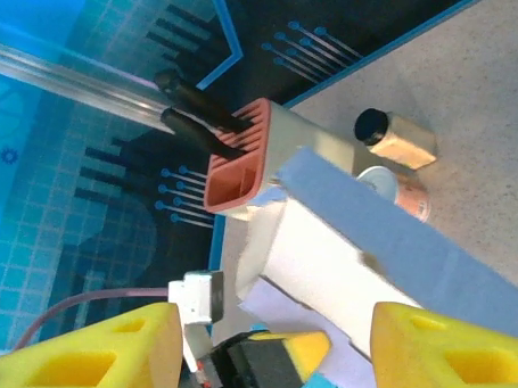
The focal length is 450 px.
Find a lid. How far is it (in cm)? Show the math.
Location: (372, 123)
Edges: (358, 139), (384, 113)
Size in pixels = √((384 − 358)² + (139 − 113)²) = 37 px
Physical size ≈ 4.2 cm
Distance = focal length × physical size / size in pixels = 450 × 4.2 / 37 = 51.1 cm
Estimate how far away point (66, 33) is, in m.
0.769
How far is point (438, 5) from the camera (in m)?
0.619
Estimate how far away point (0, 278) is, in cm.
73.9
